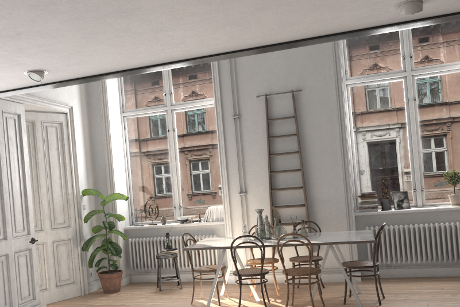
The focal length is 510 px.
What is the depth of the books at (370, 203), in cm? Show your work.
Edge pixels: (359, 203), (378, 203)
Real size ≈ 28.2 cm
Size in pixels = 378 - 359 = 19 px
Distance = focal length · real size / size in pixels = 510 · 28.2 / 19 = 756.9 cm
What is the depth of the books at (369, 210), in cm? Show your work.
Edge pixels: (359, 211), (378, 209)
Real size ≈ 27.9 cm
Size in pixels = √((378 - 359)² + (211 - 209)²) = 19 px
Distance = focal length · real size / size in pixels = 510 · 27.9 / 19 = 748.9 cm
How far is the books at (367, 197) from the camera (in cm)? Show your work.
Edge pixels: (359, 198), (377, 197)
Real size ≈ 26.1 cm
Size in pixels = √((377 - 359)² + (198 - 197)²) = 18 px
Distance = focal length · real size / size in pixels = 510 · 26.1 / 18 = 739.5 cm
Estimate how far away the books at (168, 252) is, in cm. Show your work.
Edge pixels: (158, 253), (178, 252)
Real size ≈ 29.7 cm
Size in pixels = √((178 - 158)² + (253 - 252)²) = 20 px
Distance = focal length · real size / size in pixels = 510 · 29.7 / 20 = 757.4 cm
